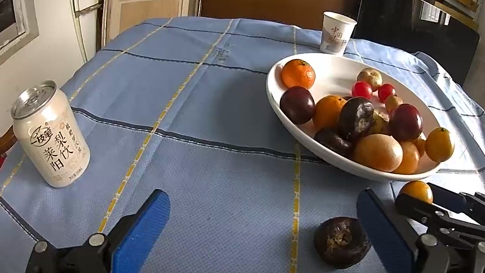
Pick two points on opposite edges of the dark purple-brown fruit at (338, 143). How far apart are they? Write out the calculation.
Actual span ≈ 3.6 cm
Edges: (318, 131), (351, 151)
Span in the image = √((351 − 318)² + (151 − 131)²) = 39 px
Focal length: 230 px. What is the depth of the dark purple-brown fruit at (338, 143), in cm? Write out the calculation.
Distance = focal length × actual span ÷ span in the image = 230 × 3.6 ÷ 39 = 21.2 cm
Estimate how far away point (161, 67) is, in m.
0.334
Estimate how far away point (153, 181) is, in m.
0.188
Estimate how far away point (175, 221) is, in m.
0.165
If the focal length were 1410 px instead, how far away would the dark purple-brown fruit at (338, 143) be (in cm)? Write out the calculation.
Distance = focal length × actual span ÷ span in the image = 1410 × 3.6 ÷ 39 = 130.2 cm
